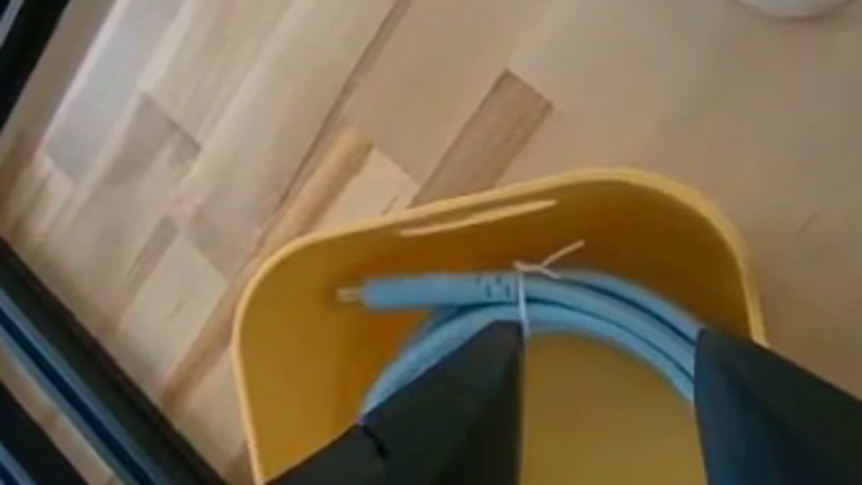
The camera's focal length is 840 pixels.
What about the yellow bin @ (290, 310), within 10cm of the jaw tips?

no

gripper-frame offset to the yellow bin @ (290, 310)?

left 7.6cm; down 5.4cm; forward 12.3cm

